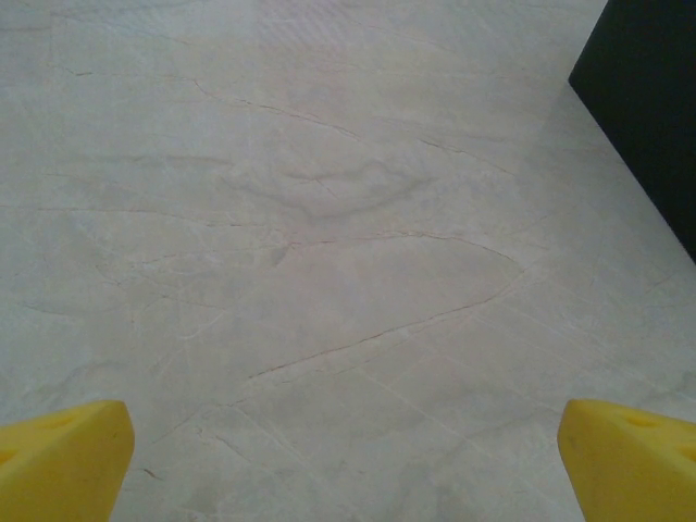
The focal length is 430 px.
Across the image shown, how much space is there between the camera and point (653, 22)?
0.20 m

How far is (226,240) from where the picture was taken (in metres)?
0.18

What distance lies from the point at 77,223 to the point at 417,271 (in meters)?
0.15

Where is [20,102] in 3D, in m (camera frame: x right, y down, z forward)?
(-0.176, -0.087, 0.231)

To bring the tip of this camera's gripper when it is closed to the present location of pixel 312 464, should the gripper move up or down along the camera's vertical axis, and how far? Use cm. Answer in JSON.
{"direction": "down", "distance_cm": 2.8}

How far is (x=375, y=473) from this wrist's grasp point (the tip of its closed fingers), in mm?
50

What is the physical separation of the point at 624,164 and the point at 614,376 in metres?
0.12

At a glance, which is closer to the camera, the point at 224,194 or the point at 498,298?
the point at 498,298

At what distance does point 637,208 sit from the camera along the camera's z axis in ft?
0.67

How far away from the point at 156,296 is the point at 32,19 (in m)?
0.25

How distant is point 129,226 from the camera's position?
184mm

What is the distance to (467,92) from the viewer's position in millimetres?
253

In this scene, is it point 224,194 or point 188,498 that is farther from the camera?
point 224,194

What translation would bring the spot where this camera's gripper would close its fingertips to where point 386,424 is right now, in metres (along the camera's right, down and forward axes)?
(0.014, 0.018, 0.047)

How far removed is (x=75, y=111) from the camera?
8.99 inches

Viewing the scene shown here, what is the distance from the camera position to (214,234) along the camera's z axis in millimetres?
183

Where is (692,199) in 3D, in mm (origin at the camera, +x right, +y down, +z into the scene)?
(154, -28, 186)

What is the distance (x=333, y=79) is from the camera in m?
0.26

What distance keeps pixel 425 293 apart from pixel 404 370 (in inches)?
1.35

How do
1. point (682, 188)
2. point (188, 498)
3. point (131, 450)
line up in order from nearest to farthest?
point (131, 450) < point (188, 498) < point (682, 188)

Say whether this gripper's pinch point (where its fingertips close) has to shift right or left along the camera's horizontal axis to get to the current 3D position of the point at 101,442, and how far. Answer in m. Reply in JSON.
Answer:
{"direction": "left", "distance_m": 0.048}

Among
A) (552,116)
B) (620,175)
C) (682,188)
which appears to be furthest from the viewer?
(552,116)

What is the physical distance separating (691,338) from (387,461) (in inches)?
5.06

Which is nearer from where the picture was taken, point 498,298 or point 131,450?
point 131,450

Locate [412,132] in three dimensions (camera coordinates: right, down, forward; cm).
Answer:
(3.8, -7.0, 22.9)

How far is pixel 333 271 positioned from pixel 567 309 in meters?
0.10

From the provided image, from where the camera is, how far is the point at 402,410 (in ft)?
0.47
